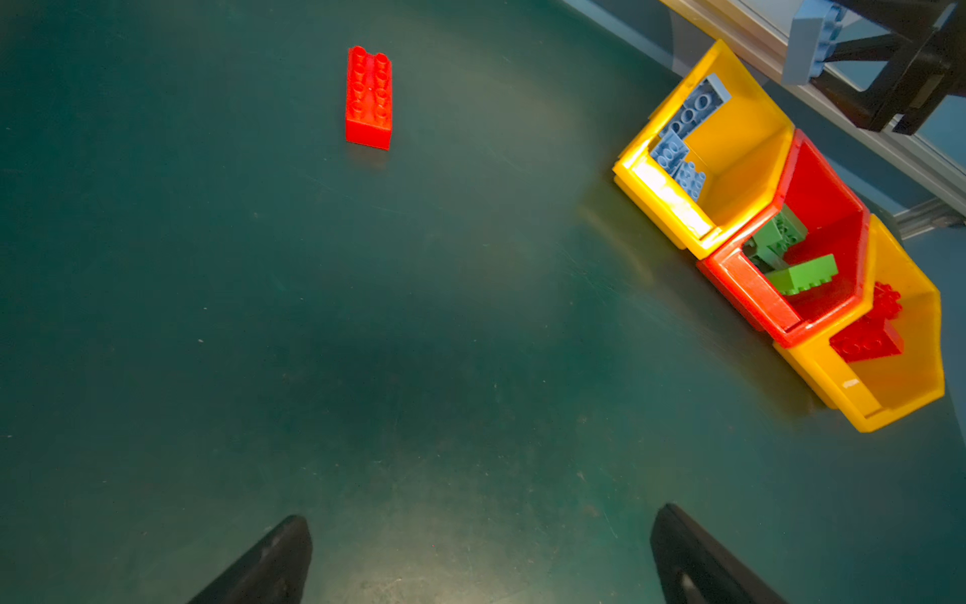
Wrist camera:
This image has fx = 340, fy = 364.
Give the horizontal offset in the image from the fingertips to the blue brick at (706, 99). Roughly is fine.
Estimate: 24 centimeters to the right.

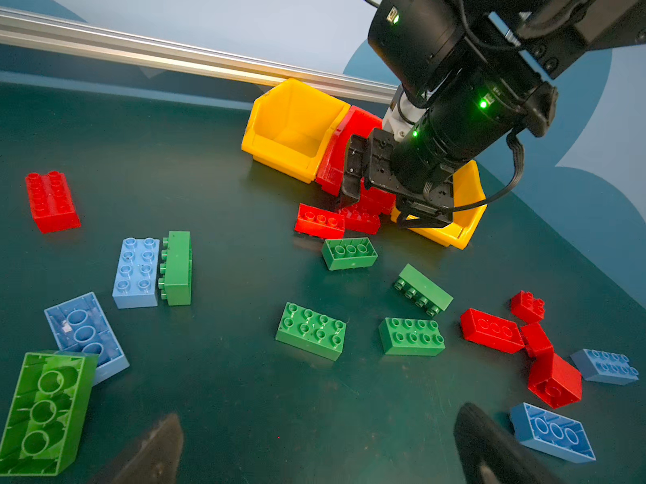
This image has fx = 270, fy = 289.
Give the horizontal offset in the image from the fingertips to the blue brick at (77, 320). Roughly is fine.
Estimate: 18 centimeters to the left.

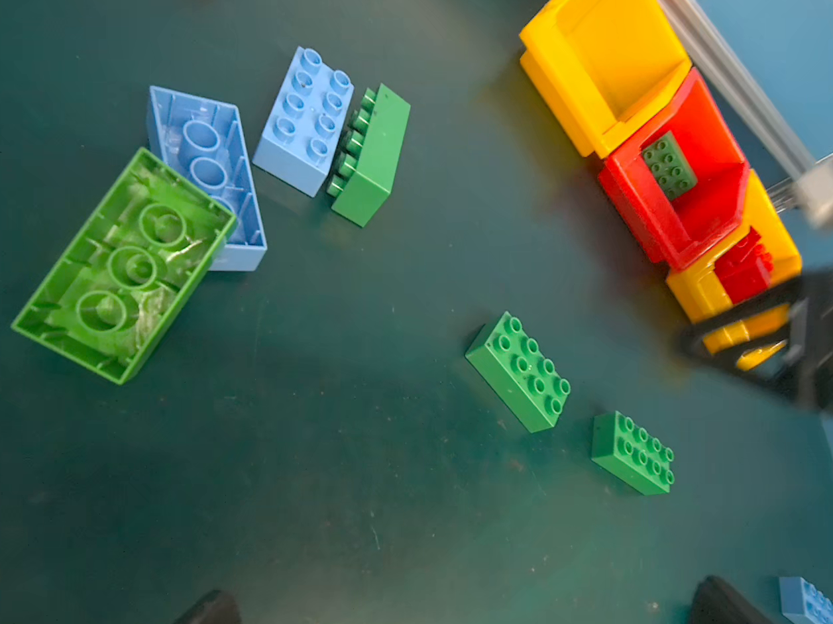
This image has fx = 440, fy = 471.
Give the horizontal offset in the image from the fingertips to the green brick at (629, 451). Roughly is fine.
Estimate: 12 centimeters to the right.

